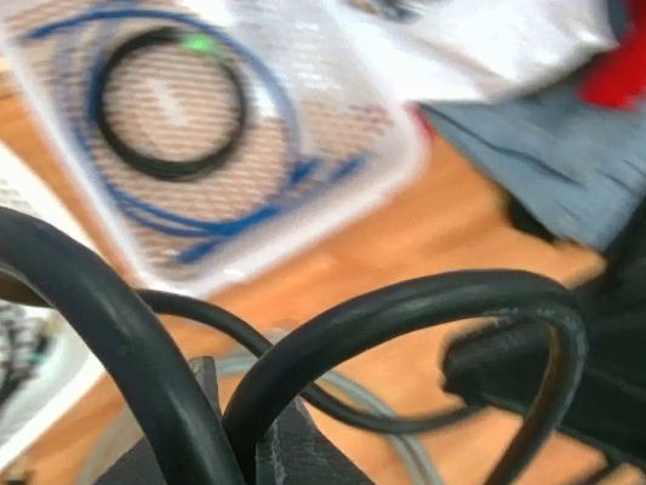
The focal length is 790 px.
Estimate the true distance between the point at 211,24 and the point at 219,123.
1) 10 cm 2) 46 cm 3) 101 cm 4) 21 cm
1) 10 cm
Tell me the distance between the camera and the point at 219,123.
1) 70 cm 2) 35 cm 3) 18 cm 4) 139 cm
1) 70 cm
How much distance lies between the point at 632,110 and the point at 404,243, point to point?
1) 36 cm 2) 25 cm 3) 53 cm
2) 25 cm
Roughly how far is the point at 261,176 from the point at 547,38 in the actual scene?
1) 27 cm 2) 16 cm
1) 27 cm
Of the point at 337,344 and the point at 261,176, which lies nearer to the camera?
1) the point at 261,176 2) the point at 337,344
2) the point at 337,344
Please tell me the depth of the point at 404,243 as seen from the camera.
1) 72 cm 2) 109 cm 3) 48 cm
1) 72 cm
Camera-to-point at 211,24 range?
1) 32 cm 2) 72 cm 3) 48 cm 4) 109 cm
2) 72 cm
